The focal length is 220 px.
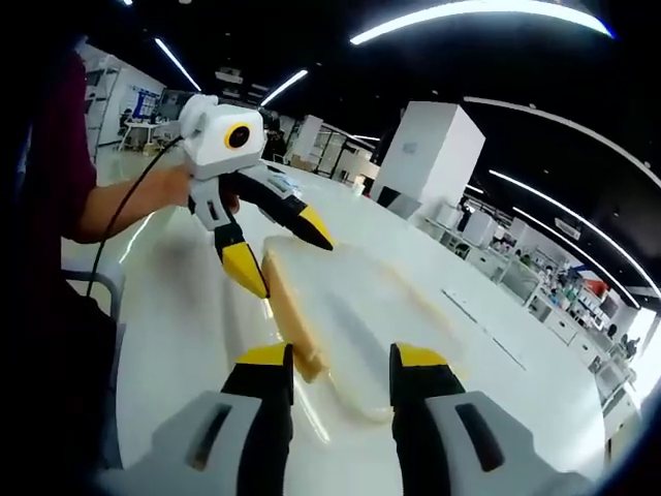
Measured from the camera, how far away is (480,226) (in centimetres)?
214.5

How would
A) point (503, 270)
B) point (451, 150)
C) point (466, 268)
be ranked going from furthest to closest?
point (451, 150), point (503, 270), point (466, 268)

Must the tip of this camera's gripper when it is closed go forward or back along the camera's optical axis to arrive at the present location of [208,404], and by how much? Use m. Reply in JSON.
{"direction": "back", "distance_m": 0.080}

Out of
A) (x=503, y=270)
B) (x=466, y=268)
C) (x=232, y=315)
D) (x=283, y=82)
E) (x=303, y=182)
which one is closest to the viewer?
(x=232, y=315)

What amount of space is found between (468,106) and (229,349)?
12.386 ft

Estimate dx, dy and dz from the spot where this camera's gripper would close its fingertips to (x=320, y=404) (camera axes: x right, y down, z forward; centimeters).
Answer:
(-3.0, 7.1, 1.9)

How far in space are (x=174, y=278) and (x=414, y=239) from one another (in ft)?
2.941

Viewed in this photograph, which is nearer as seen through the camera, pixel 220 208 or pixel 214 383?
pixel 214 383

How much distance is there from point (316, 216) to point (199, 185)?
122 millimetres

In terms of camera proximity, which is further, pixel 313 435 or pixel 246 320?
pixel 246 320

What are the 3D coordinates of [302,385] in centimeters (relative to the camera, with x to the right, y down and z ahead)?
(-3.5, 11.5, 15.7)

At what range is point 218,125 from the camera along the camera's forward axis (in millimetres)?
135

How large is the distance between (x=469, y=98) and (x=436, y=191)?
1.562 m

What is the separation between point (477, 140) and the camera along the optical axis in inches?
108.64

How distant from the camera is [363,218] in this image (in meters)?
0.868

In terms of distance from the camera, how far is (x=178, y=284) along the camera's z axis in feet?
0.619

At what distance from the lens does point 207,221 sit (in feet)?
0.519

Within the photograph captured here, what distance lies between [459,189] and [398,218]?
2.520m

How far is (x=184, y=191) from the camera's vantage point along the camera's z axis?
0.548ft

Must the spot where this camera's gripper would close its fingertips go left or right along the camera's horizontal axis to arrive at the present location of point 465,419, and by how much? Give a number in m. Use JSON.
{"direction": "right", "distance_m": 0.026}

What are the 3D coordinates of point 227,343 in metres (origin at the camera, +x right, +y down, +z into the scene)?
(-0.104, 0.083, 0.163)

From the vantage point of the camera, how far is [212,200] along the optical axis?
0.167 meters

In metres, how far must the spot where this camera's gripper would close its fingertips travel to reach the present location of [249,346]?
0.111

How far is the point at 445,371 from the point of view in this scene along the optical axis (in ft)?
0.243

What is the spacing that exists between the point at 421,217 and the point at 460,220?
0.554 m

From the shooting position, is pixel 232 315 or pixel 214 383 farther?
pixel 232 315

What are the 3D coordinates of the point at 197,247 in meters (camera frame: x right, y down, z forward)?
(-0.210, -0.005, 0.263)
